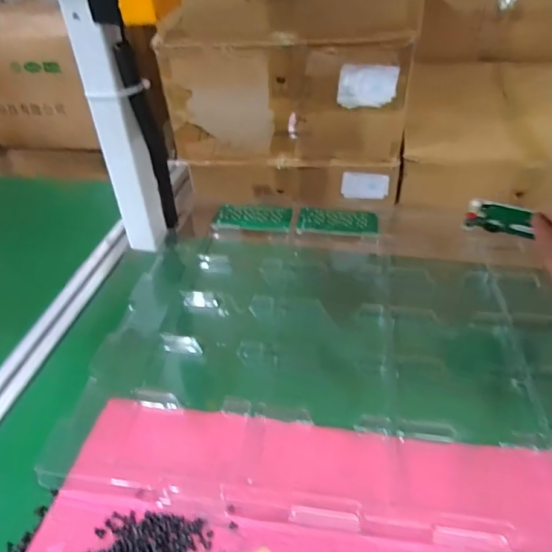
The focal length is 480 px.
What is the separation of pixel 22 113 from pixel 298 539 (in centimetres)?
112.4

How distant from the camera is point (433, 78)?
1.323m

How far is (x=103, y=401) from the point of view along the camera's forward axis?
43.7 cm

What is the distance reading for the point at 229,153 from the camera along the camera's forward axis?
109.0 centimetres

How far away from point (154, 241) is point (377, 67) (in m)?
0.583

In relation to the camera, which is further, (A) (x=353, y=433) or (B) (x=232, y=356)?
(B) (x=232, y=356)

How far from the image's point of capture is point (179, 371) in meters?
0.462

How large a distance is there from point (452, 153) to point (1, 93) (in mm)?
1004

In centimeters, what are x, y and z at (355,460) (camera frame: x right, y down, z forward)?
(6.4, 14.9, 38.8)

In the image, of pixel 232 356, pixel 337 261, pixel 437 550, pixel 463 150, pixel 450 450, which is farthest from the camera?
pixel 463 150

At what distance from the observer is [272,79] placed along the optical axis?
3.147 feet

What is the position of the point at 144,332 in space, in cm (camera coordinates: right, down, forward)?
(-13.8, 5.9, 49.2)

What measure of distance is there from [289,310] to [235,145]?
650mm

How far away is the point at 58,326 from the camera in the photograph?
0.529 metres

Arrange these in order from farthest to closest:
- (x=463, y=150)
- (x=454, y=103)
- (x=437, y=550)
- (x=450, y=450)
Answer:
(x=454, y=103) → (x=463, y=150) → (x=450, y=450) → (x=437, y=550)

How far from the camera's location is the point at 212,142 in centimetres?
107.5

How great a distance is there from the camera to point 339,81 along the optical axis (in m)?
0.947

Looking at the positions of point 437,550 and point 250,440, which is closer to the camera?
point 437,550

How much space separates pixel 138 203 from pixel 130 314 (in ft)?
0.485

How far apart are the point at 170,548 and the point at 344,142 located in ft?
2.900

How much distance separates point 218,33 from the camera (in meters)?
0.909

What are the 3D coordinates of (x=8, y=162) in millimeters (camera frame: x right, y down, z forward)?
(-690, -291, 1202)
